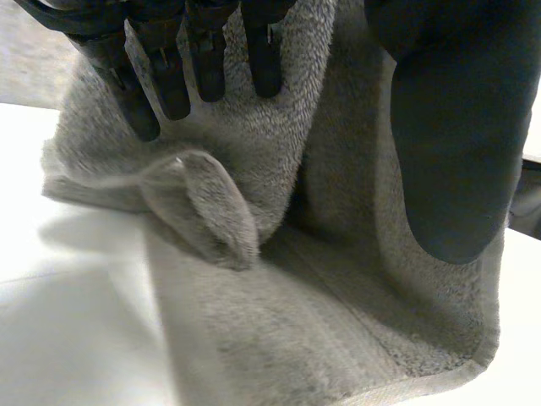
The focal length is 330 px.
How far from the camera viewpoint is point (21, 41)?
1.756ft

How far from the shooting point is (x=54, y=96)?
593 mm

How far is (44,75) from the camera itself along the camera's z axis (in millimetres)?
572

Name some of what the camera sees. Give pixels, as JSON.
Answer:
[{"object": "table", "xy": [68, 304]}, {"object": "grey towel", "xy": [321, 330]}]
